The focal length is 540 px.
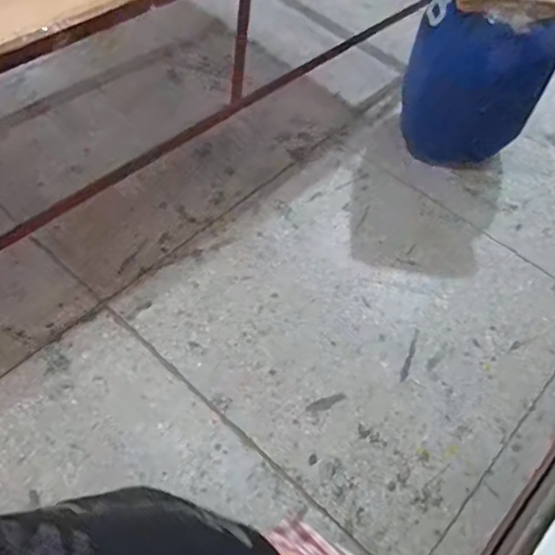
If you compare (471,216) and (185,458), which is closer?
(185,458)

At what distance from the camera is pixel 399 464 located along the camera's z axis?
126.5 cm

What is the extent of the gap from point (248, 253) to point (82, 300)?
18.96 inches

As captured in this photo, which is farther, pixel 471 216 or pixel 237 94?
pixel 471 216

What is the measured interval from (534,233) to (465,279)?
0.991 ft

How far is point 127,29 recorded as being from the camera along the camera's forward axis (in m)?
2.054

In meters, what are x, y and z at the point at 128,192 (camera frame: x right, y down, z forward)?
(-0.460, -0.261, 1.651)

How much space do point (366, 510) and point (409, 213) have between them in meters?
0.908

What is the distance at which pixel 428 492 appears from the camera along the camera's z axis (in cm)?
123.5

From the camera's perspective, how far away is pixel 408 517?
3.916 feet

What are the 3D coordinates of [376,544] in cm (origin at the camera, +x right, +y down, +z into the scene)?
(21.3, 57.7, 115.1)

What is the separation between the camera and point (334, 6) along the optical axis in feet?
6.886

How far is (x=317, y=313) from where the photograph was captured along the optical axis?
1469 millimetres

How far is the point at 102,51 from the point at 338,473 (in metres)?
1.751

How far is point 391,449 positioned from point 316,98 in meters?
1.225

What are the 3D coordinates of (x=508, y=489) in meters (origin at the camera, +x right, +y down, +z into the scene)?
(0.527, 0.485, 1.238)

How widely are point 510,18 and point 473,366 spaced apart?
2.928 ft

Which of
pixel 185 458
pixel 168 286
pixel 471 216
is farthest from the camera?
pixel 471 216

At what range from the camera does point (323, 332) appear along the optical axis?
4.734 feet

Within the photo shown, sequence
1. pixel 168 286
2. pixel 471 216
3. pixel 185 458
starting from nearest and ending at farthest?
pixel 185 458 → pixel 168 286 → pixel 471 216

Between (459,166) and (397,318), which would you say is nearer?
(397,318)

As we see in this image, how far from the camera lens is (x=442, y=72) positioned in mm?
1611

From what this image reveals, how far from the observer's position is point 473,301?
1531 mm
